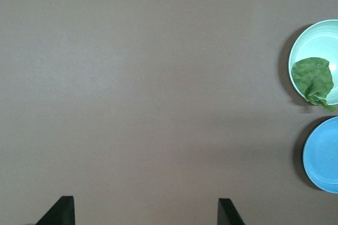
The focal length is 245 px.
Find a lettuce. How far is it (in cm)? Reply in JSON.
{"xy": [314, 80], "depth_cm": 58.6}
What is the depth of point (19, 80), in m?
0.584
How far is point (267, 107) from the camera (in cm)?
60.3
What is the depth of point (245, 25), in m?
0.581
